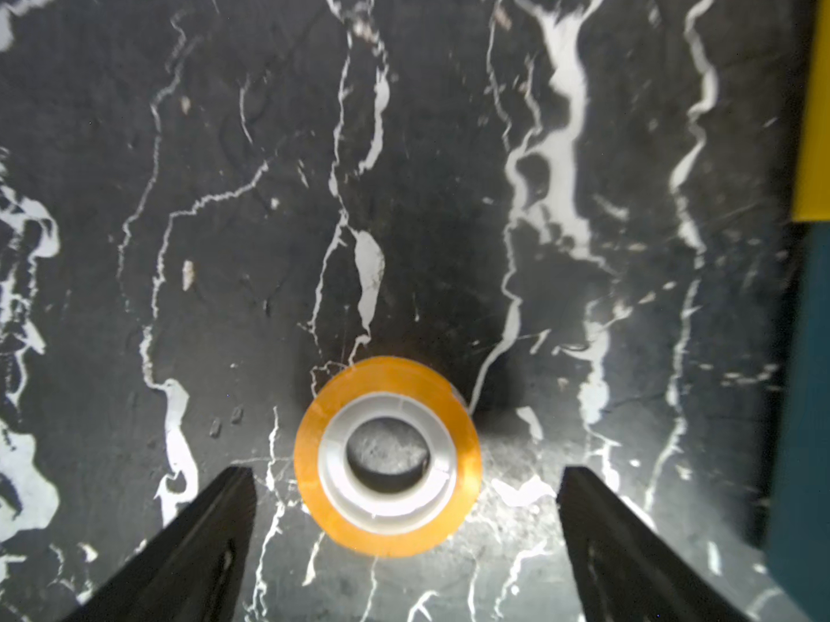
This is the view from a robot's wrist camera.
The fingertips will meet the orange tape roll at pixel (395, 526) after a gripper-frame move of 4 mm left, 21 mm down and 4 mm forward.
